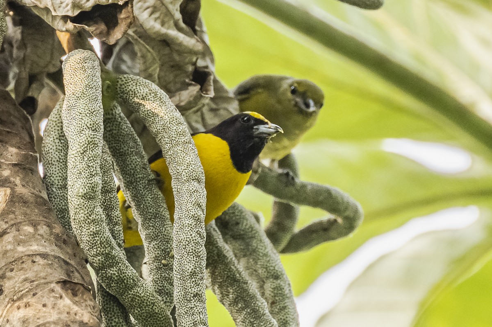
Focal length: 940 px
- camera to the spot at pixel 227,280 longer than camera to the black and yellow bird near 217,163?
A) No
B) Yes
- A
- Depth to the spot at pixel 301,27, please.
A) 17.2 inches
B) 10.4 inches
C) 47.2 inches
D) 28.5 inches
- A
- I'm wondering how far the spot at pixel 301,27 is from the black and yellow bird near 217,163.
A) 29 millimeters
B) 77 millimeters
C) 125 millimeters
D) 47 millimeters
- B
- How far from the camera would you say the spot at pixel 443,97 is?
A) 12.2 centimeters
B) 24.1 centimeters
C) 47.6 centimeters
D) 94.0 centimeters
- C
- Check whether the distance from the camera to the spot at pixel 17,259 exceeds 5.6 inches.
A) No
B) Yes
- B
